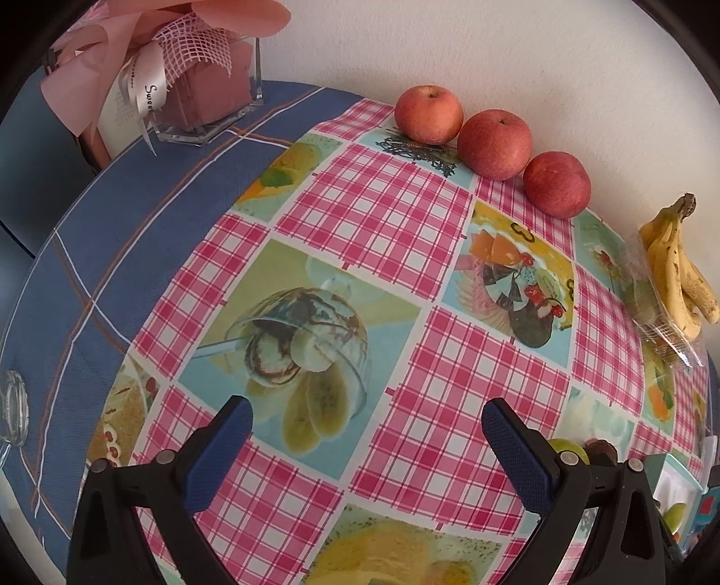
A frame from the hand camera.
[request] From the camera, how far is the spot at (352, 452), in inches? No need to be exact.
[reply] 5 in
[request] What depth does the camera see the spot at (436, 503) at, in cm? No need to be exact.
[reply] 13 cm
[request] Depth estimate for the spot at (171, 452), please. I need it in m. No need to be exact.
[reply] 0.06 m
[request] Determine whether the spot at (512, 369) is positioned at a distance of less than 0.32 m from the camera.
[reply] yes
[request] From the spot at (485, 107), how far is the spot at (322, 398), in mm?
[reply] 347 mm
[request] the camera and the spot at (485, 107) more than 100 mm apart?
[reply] yes
